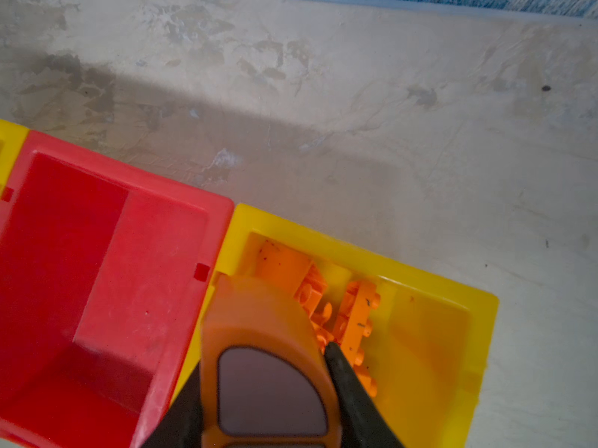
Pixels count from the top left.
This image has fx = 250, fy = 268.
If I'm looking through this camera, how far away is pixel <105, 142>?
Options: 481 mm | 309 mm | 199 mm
199 mm
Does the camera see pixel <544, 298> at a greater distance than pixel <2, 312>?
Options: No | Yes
Yes
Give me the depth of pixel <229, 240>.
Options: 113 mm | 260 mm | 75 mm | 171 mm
113 mm
